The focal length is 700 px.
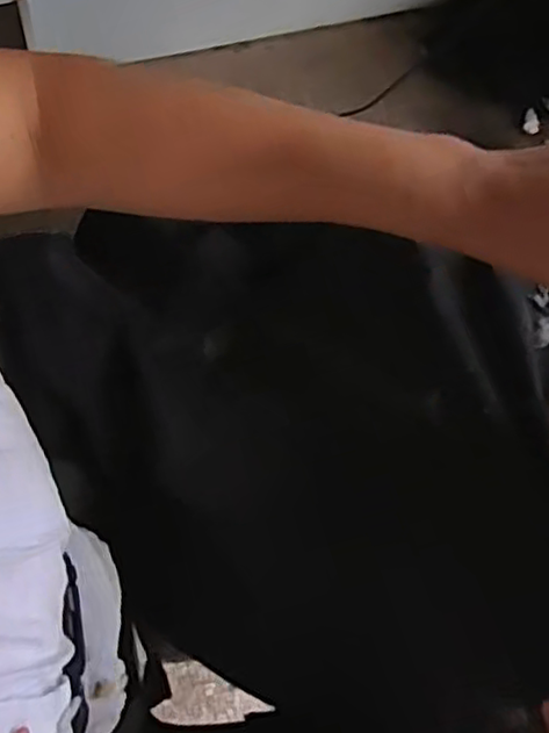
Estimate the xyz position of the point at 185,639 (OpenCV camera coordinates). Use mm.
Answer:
(-82, 223, 635)

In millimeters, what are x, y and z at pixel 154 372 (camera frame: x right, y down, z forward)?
(-127, 1, 722)

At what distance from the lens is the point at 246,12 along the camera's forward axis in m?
1.562

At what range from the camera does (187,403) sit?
68.9 centimetres

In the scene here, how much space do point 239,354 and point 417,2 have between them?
1270 mm

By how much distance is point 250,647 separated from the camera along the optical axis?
0.627 metres

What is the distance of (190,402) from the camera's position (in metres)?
0.691

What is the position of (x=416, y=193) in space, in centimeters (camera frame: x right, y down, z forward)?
(5.8, -7.6, 30.5)

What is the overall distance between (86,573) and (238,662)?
266 mm

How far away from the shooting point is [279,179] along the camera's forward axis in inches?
12.22

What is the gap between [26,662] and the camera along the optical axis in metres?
0.254

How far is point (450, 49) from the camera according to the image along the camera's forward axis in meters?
1.580

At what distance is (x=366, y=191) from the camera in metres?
0.307

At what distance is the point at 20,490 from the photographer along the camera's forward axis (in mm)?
256
